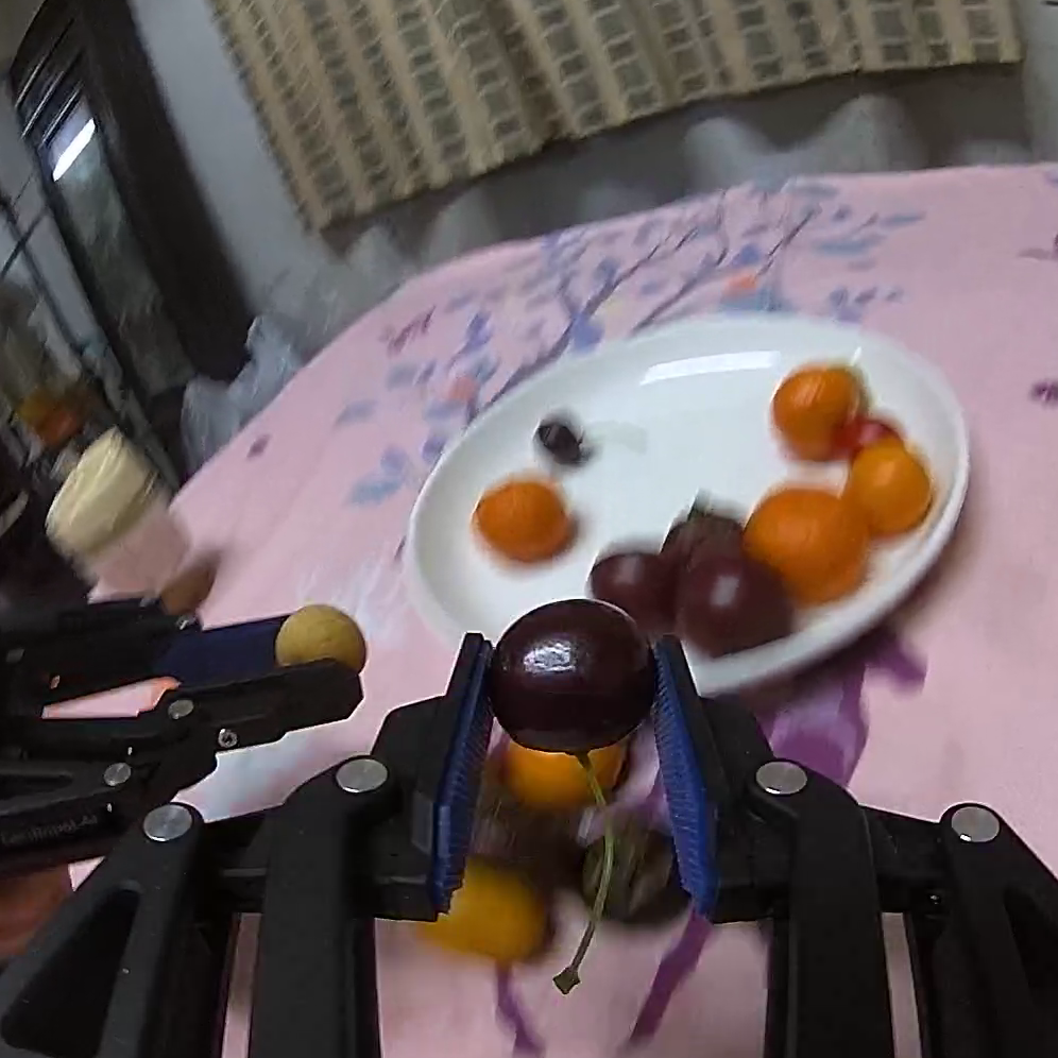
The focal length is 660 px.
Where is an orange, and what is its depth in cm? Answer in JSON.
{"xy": [808, 534], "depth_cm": 21.2}
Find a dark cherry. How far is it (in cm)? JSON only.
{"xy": [636, 582], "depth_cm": 22.4}
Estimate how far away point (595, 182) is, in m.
1.111
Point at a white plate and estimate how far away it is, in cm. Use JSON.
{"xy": [672, 405], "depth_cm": 36.5}
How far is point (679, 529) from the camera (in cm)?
25.6
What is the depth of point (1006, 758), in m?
0.156
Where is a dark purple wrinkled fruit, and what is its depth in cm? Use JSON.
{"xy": [572, 668], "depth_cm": 10.7}
